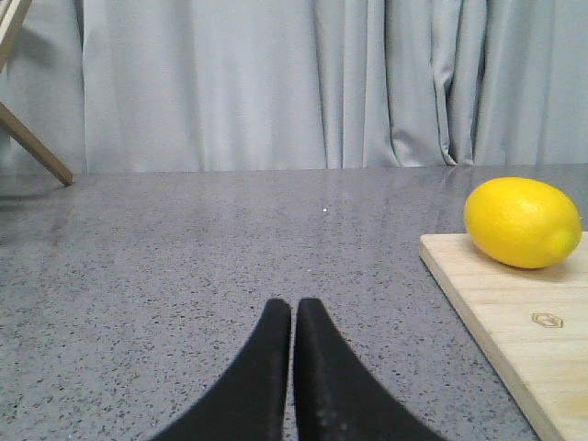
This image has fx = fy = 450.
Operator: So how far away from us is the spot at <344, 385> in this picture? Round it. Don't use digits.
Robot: eight centimetres
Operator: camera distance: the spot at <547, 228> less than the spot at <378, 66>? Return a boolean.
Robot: true
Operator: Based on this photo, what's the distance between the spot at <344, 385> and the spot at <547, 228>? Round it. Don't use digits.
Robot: twenty-eight centimetres
